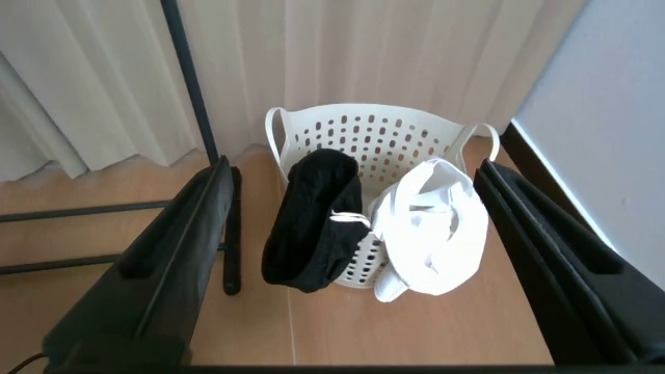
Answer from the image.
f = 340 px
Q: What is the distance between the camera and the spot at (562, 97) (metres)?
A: around 1.002 metres
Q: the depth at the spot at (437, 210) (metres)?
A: around 0.598 metres
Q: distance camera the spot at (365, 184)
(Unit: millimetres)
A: around 1015 millimetres
